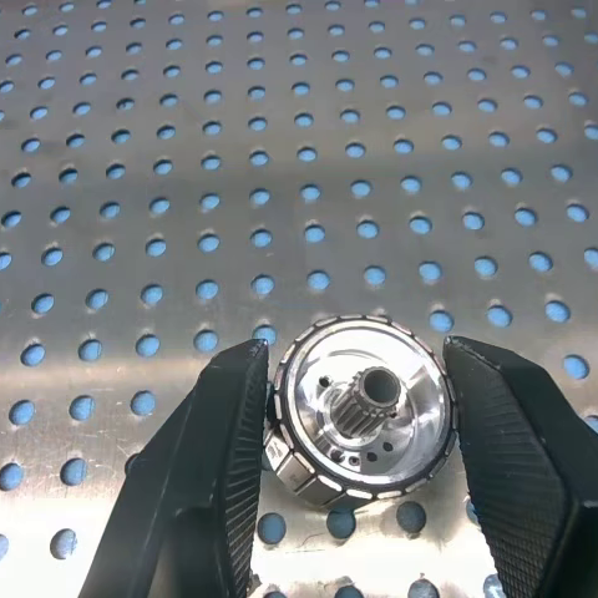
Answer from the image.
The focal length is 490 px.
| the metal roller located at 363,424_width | 35 mm |
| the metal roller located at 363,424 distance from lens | 91 mm |
